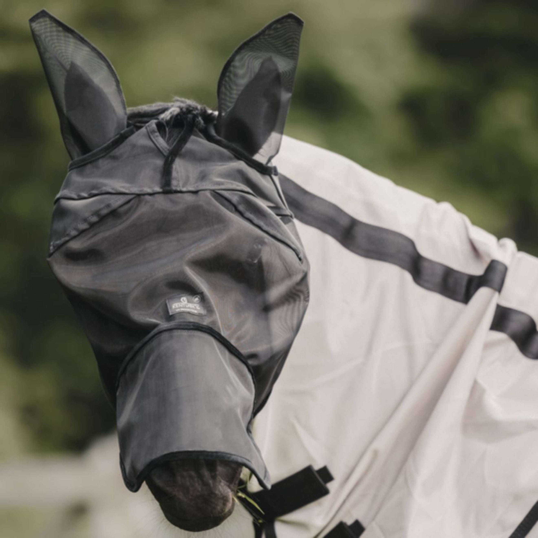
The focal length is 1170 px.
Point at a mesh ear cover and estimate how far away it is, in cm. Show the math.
Location: (259, 88)
Endpoints: (242, 149), (281, 17)
Span in pixels = sqrt((281 - 242)**2 + (149 - 17)**2) = 138 px
True span ~ 19.5 cm
Distance = focal length * true span / span in pixels = 1170 * 19.5 / 138 = 165.3 cm
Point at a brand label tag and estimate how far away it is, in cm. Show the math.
Location: (186, 304)
Endpoints: (166, 304), (203, 304)
Span in pixels = 203 - 166 = 37 px
True span ~ 4.6 cm
Distance = focal length * true span / span in pixels = 1170 * 4.6 / 37 = 145.5 cm
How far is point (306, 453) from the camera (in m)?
1.776
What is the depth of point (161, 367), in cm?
139.0
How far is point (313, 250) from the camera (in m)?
1.891
